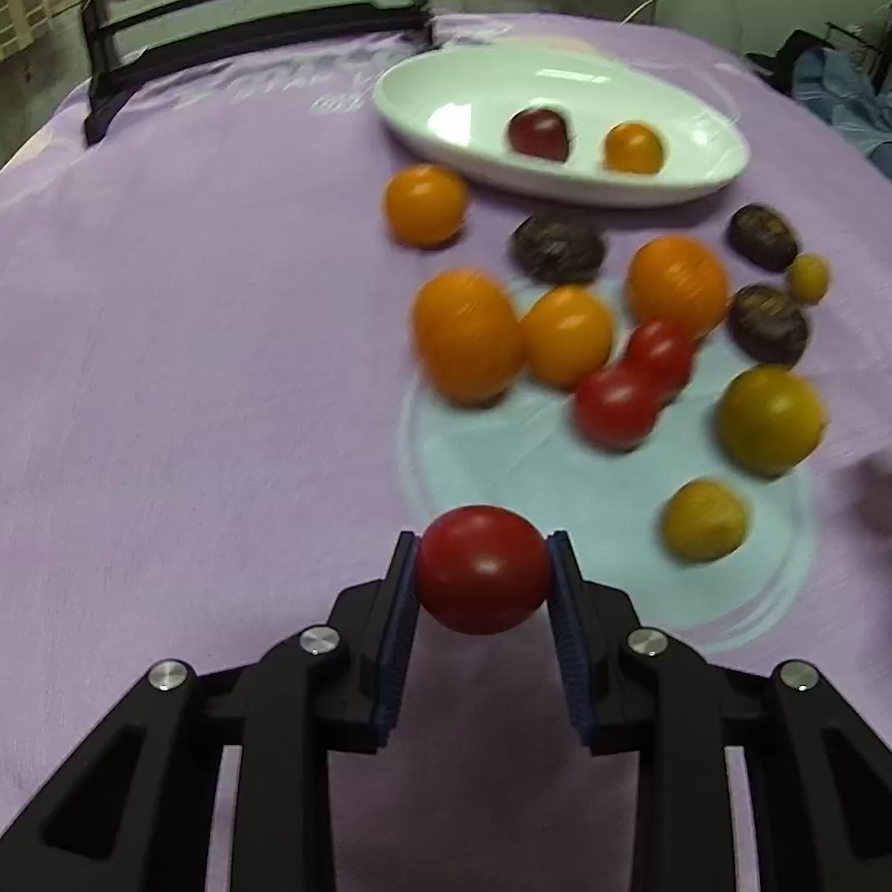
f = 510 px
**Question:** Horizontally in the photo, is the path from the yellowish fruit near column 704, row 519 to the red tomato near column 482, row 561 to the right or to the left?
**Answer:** left

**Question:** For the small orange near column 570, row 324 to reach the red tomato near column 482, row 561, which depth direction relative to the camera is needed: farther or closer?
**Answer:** closer

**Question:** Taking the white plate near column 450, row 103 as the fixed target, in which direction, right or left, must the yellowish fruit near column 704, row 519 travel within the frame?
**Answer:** left

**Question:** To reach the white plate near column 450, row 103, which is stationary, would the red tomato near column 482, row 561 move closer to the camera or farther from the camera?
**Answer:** farther

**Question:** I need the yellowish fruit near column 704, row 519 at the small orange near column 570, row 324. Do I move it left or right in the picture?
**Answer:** left

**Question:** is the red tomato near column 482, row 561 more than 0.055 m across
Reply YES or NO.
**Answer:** NO

